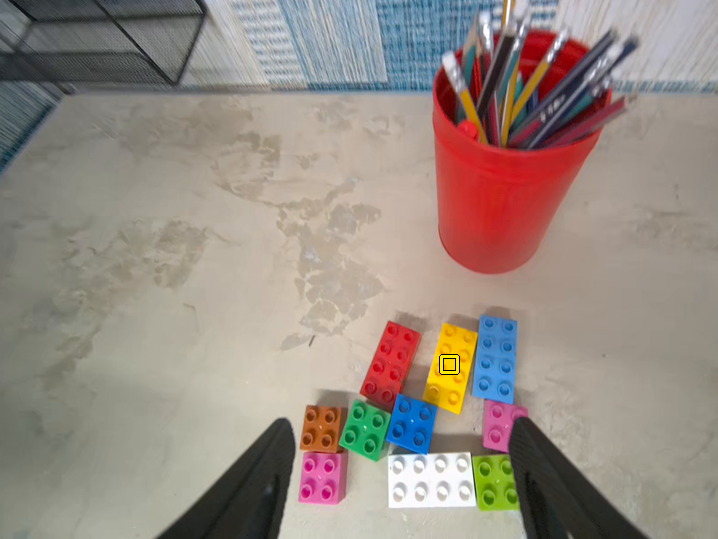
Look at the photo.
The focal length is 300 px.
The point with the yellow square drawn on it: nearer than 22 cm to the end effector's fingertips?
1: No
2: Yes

2

